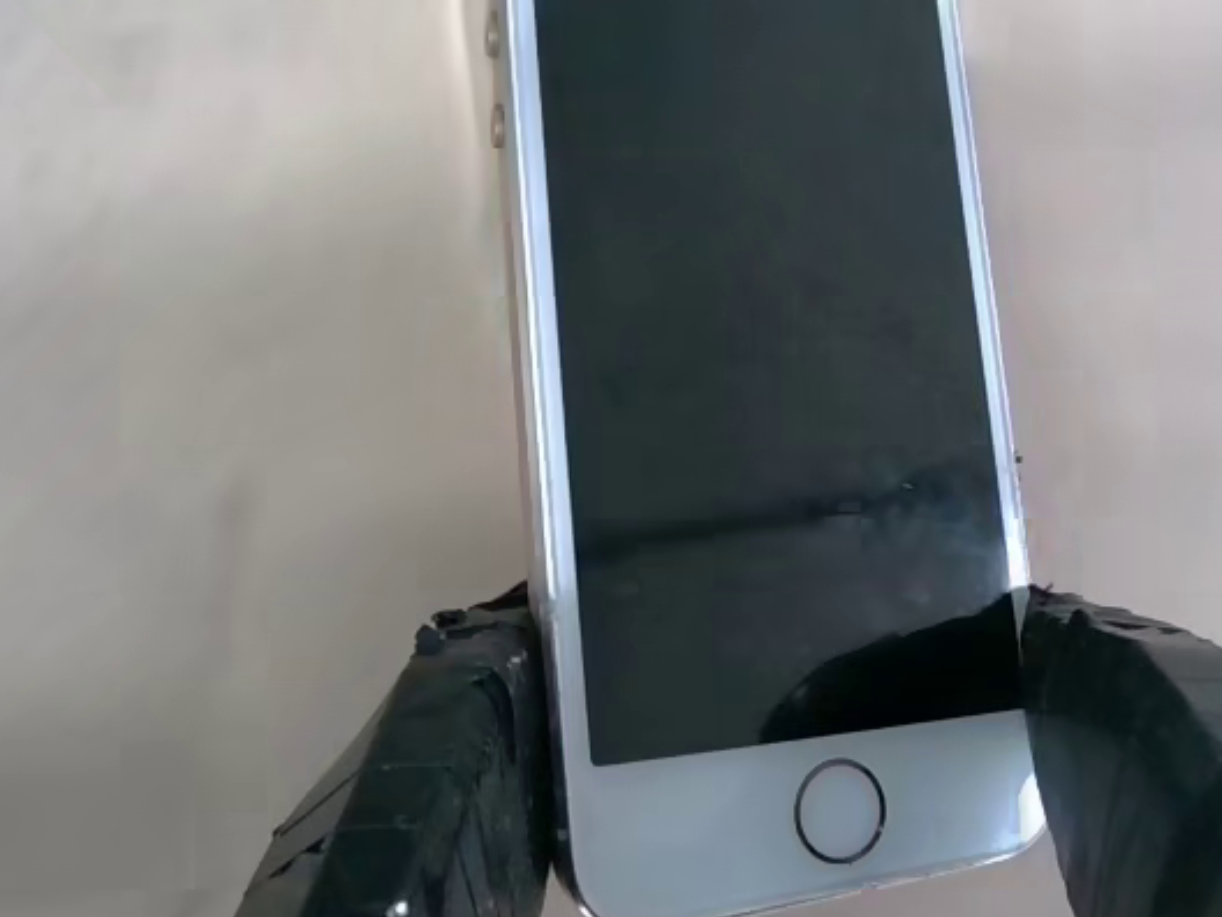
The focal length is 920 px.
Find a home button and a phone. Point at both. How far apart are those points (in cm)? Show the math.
Home button: at (838, 800), depth: about 9.0 cm
Phone: at (771, 464), depth: about 9.4 cm
Offset across the image: about 3.4 cm
Depth offset = 9.4 - 9.0 = 0.4 cm
Total distance = sqrt(offset across the image^2 + depth offset^2) = sqrt(3.4^2 + 0.4^2) = 3.4 cm
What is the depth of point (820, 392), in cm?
9.5
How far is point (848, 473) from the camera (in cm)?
9.5
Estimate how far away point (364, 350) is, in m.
0.11
